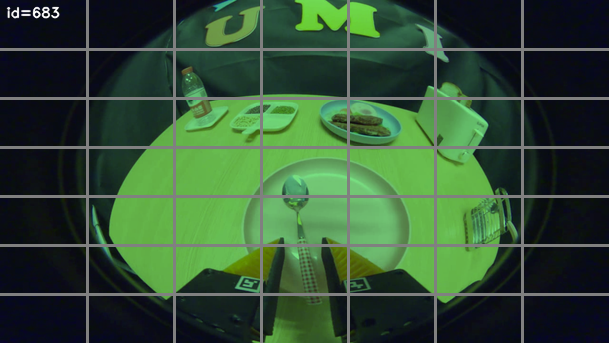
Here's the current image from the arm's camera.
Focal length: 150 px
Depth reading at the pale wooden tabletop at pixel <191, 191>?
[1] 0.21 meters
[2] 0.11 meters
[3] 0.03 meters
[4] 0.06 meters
[1] 0.21 meters
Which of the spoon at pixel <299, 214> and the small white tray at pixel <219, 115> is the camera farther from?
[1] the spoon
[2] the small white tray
[2] the small white tray
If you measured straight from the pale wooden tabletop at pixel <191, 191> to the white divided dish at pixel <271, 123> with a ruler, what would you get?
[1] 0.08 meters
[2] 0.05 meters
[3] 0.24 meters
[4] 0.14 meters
[3] 0.24 meters
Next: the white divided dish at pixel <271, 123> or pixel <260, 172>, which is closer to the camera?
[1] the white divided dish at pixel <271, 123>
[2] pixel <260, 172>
[2] pixel <260, 172>
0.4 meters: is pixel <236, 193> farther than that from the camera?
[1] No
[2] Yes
[1] No
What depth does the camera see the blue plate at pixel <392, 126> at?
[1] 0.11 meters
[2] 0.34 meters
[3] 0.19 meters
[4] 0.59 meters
[2] 0.34 meters
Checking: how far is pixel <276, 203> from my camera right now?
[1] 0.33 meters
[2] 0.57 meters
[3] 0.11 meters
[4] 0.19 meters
[4] 0.19 meters
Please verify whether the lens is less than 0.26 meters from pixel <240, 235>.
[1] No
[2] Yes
[2] Yes
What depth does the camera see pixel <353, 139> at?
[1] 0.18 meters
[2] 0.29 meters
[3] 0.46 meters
[2] 0.29 meters
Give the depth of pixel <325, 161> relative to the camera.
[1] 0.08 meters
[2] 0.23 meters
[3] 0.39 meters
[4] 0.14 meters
[2] 0.23 meters
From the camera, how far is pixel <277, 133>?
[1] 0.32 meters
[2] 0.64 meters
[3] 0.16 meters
[1] 0.32 meters
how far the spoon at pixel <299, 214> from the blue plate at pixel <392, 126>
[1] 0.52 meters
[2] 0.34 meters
[2] 0.34 meters
